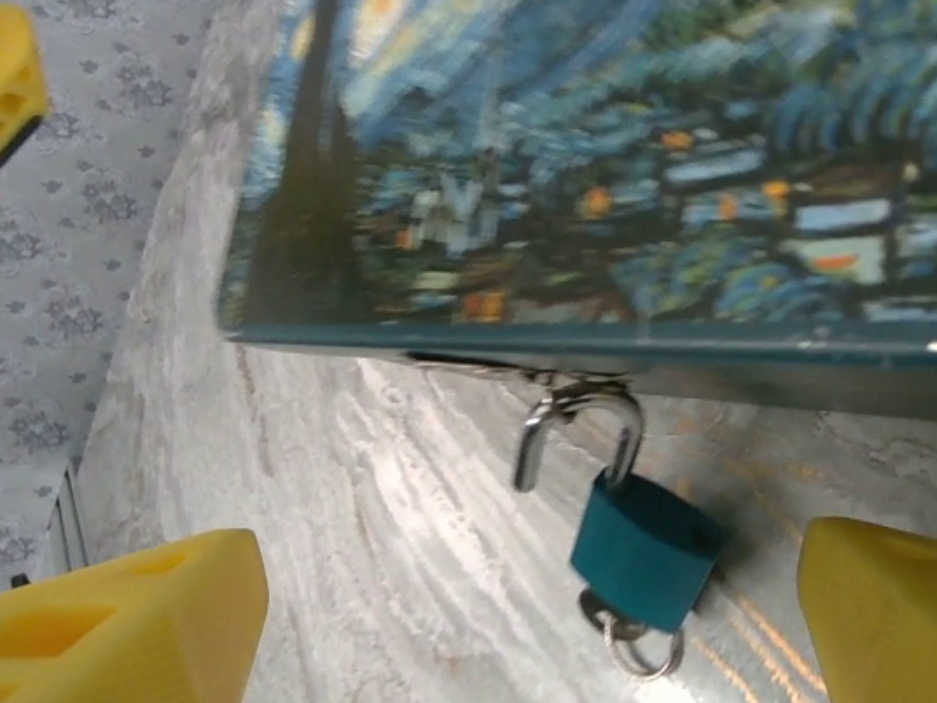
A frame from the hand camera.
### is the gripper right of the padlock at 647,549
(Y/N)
N

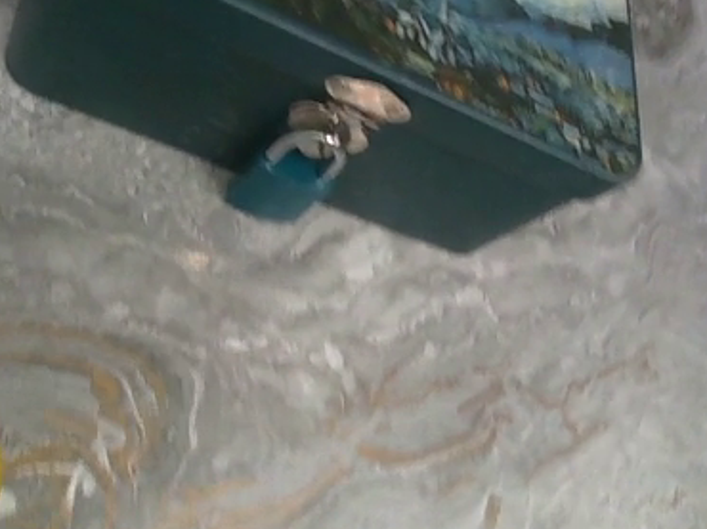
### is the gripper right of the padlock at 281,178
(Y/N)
Y

